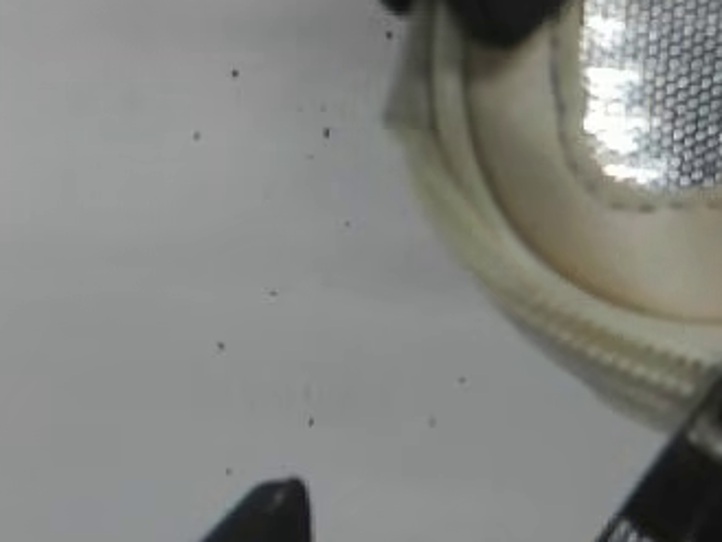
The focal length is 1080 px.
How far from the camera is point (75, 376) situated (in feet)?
1.02

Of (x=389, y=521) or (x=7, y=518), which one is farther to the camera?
(x=7, y=518)

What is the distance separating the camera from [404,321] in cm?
27.3

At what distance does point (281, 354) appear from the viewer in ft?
0.94

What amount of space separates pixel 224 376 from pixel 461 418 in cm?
6.7

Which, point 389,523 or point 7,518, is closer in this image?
point 389,523

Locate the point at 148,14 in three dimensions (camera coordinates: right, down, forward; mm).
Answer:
(-59, -71, 309)

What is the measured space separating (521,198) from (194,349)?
0.18 metres

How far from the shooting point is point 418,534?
10.55 inches

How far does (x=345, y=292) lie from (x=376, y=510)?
56 millimetres

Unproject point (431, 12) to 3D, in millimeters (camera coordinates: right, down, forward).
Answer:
(9, -31, 131)

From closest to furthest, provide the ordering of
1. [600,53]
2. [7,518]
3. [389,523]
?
[600,53]
[389,523]
[7,518]

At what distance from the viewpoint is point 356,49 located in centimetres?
28.4

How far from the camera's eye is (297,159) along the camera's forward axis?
0.29 m

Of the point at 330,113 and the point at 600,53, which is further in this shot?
the point at 330,113

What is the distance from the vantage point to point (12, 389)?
0.32 metres

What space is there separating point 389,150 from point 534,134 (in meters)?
0.15

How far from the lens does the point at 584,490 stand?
252mm

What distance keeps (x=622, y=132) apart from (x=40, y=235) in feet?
0.75

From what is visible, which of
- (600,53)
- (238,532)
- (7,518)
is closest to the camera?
(238,532)

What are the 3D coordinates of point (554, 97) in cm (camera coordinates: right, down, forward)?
(2.3, -2.1, 12.7)

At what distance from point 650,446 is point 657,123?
141 mm

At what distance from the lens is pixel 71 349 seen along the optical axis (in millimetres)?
311
